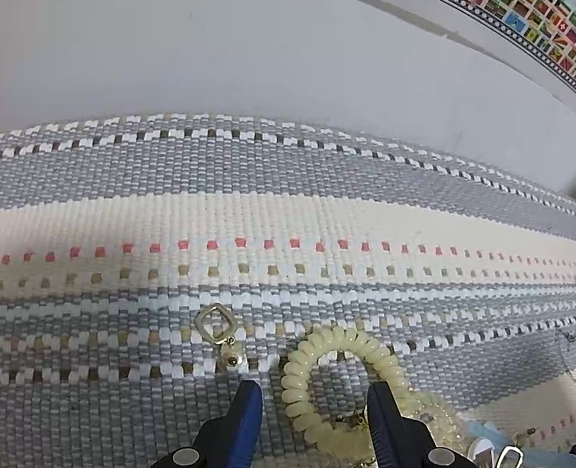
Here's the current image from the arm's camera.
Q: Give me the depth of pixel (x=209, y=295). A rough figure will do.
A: 0.14 metres.
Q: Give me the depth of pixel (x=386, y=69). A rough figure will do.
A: 0.20 metres.
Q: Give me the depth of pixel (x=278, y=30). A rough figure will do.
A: 0.18 metres.
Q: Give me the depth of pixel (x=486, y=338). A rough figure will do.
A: 0.17 metres.
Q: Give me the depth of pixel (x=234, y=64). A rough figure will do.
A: 0.19 metres.
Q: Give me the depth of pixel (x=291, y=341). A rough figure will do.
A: 0.14 metres.
